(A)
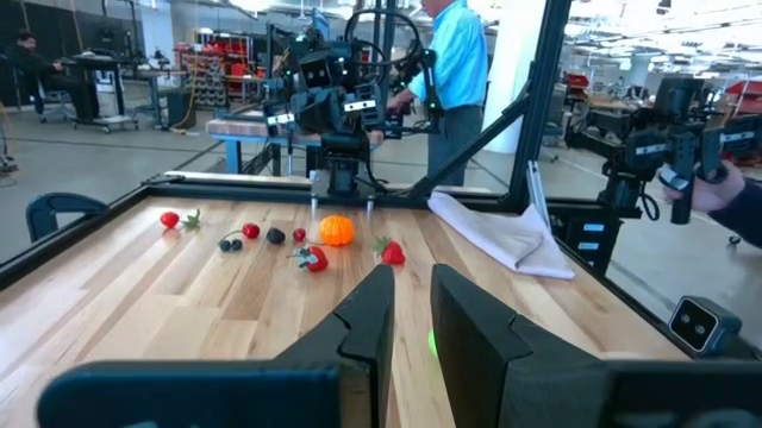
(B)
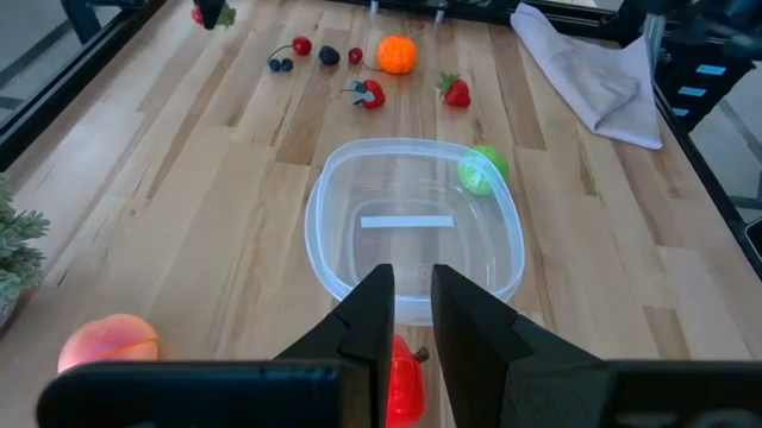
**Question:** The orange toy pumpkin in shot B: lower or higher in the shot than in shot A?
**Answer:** Higher.

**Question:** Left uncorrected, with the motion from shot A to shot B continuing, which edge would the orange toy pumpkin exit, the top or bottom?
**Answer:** Top.

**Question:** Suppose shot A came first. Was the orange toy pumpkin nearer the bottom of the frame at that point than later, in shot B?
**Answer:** Yes.

